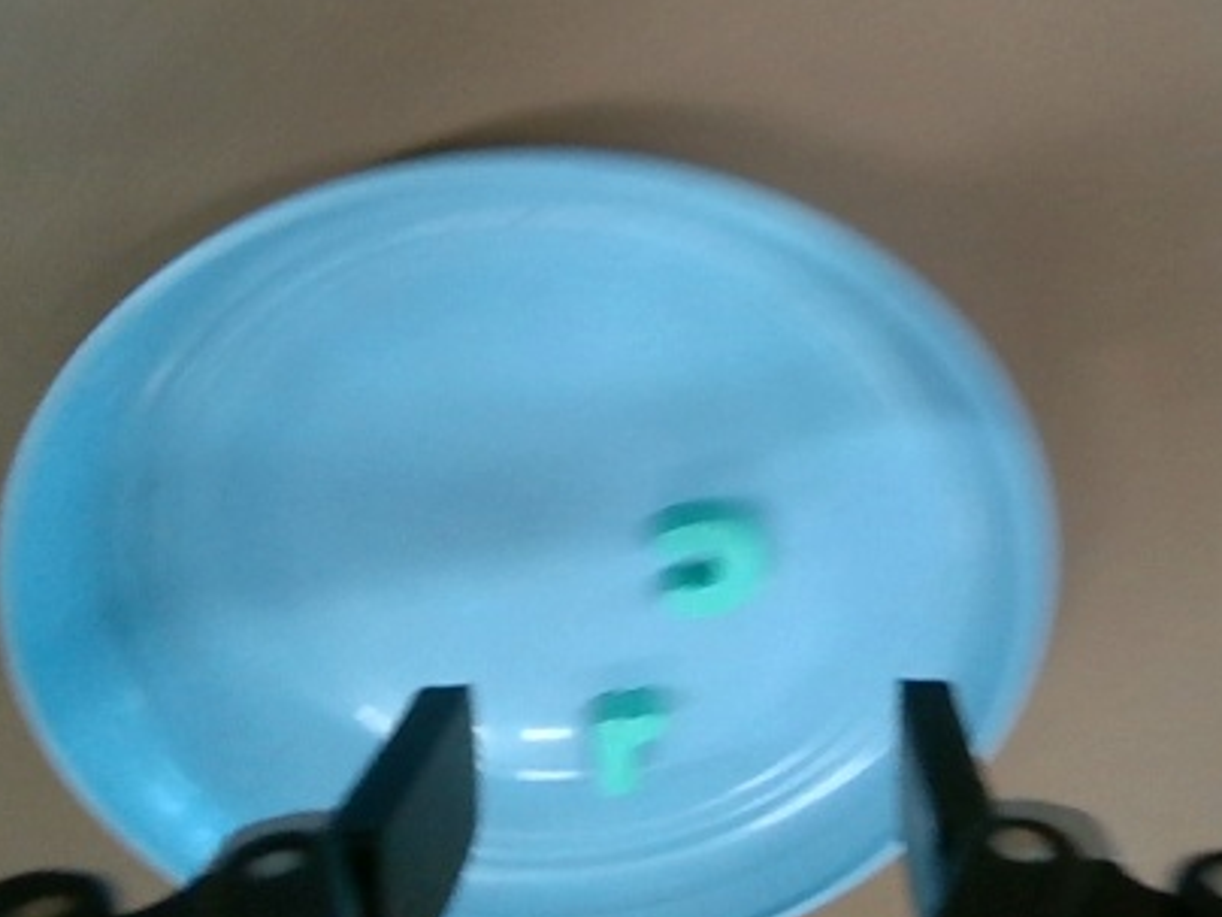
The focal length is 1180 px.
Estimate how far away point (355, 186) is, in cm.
18.7
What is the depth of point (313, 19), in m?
0.197
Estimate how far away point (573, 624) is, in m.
0.250
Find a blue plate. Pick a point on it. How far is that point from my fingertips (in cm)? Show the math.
Where the fingertips would meet: pixel (689, 741), depth ≈ 16.4 cm
Blue plate: pixel (594, 437), depth ≈ 23.1 cm
Forward = object depth - fingertip depth = 23.1 - 16.4 = 6.7 cm
Right of the fingertips ≈ -2.3 cm
Down from the fingertips ≈ -3.5 cm
Total distance = sqrt(forward^2 + right^2 + down^2) = sqrt(6.7^2 + (-2.3)^2 + (-3.5)^2) = 7.9 cm
